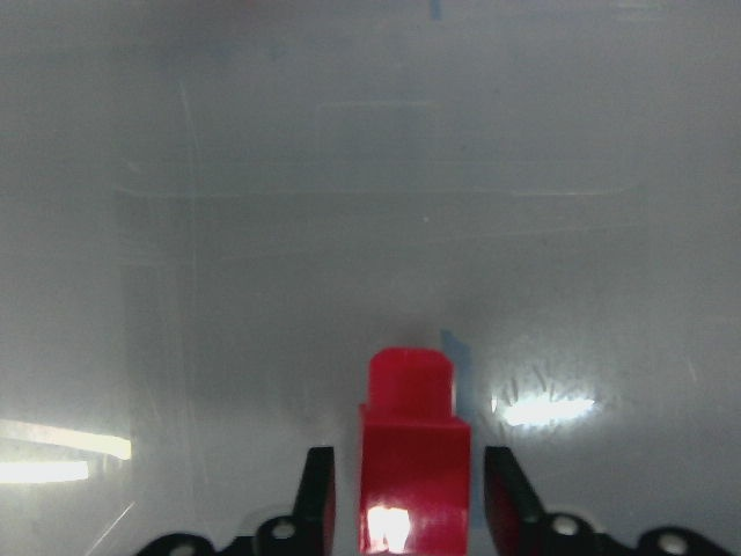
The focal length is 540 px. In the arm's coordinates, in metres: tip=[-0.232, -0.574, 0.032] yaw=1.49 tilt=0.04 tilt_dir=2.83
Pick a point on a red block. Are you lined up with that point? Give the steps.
Red block: pixel (415, 468)
Spot straight below the gripper: (414, 472)
Offset right in the picture: about -0.002 m
Offset up in the picture: about 0.007 m
Picture right, in the arm's axes = (cos(yaw), sin(yaw)) = (cos(1.49), sin(1.49)) = (0.081, 0.997)
Picture up, in the arm's axes = (-sin(yaw), cos(yaw)) = (-0.997, 0.081)
Move = offset right * picture right + offset up * picture up = -0.002 * (0.081, 0.997) + 0.007 * (-0.997, 0.081) = (-0.007, -0.001) m
New position = tip + move = (-0.232, -0.574) + (-0.007, -0.001) = (-0.239, -0.575) m
Length of the move = sqrt((-0.007)^2 + (-0.001)^2) = 0.007 m
Lined up (within 0.02 m)? 0.007 < 0.02, so yes
